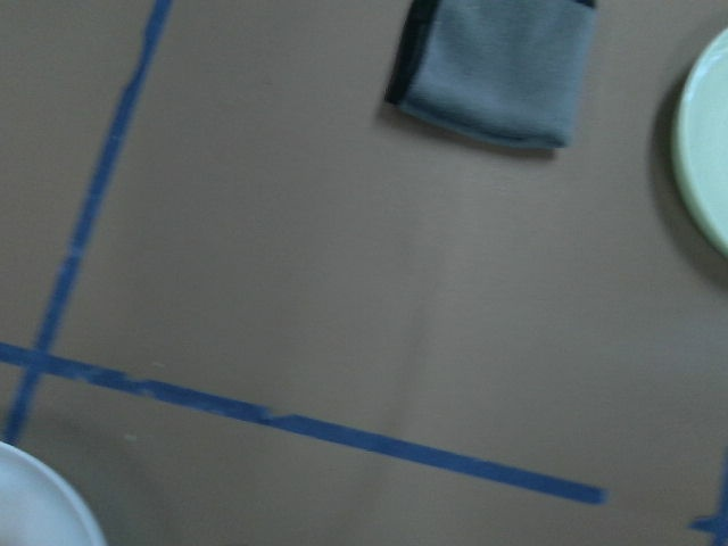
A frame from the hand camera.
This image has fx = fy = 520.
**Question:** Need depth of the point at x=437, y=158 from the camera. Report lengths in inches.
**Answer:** 11.9 in.

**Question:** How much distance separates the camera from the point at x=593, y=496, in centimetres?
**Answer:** 28.4 cm.

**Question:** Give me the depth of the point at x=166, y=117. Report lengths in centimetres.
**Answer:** 28.9 cm.

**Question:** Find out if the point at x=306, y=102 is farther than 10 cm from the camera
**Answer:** Yes.

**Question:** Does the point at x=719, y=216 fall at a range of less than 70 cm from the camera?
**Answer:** Yes.

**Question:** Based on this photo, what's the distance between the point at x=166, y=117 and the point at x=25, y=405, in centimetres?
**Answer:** 16.5 cm.

